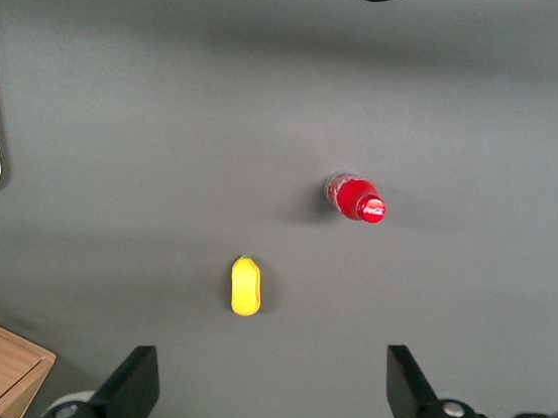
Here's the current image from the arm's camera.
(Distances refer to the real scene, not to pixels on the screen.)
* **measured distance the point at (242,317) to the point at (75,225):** 285mm
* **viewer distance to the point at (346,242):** 616mm
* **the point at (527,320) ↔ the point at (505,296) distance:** 63mm
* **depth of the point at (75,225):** 600mm
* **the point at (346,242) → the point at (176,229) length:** 259mm
